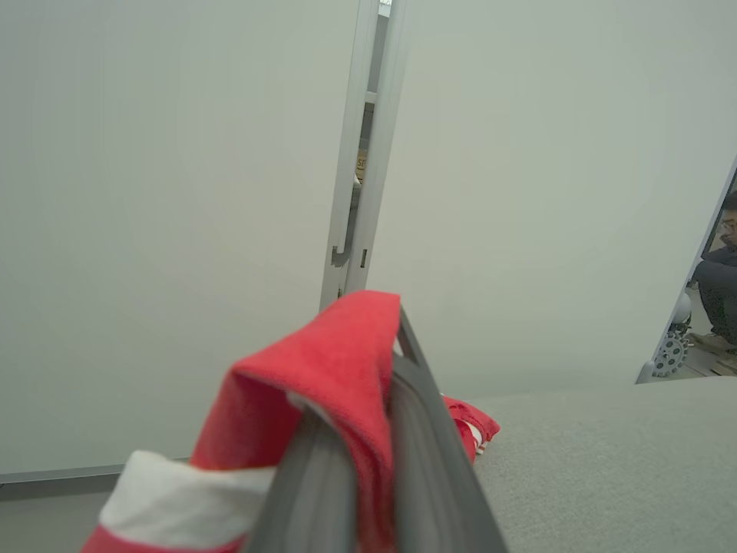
| farther of the spot at pixel (514, 358) and the spot at pixel (244, 108) | the spot at pixel (514, 358) |
| camera-to-spot at pixel (348, 286) distance | 69.5 cm |
| estimated 3D distance, the spot at pixel (244, 108) to the spot at pixel (136, 92) | 13.9 cm |
